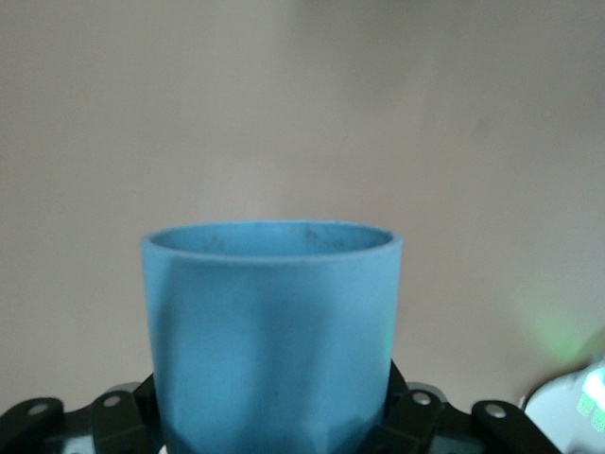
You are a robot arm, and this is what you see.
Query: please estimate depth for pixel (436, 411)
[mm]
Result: 105
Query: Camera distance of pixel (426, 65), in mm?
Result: 383
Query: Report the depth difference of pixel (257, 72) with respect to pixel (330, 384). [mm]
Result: 289
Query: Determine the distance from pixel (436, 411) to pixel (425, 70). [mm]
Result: 368
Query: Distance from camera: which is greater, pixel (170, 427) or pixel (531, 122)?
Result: pixel (531, 122)
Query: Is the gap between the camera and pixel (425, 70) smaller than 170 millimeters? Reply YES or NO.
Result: NO.
